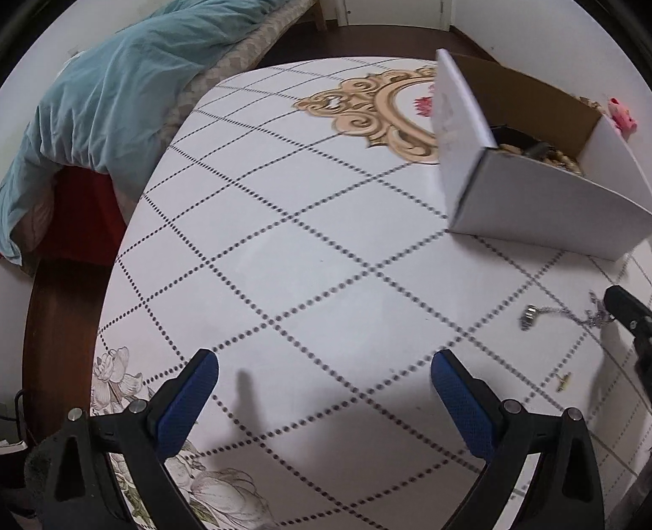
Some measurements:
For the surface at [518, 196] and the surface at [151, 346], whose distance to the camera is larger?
surface at [151, 346]
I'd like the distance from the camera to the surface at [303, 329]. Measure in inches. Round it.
5
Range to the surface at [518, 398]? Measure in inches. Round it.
4
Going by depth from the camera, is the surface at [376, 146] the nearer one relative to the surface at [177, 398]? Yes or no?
no
